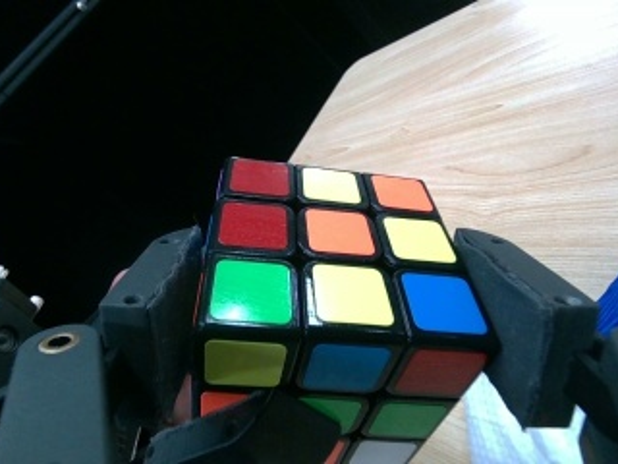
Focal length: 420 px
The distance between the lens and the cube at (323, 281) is 8.1 centimetres.
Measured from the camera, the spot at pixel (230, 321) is 7.1 centimetres away.
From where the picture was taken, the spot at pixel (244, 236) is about 8.7 centimetres away.
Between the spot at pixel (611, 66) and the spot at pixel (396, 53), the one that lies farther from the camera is the spot at pixel (396, 53).
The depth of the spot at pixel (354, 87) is 56.2 centimetres.
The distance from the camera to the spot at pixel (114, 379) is 6.1 centimetres.
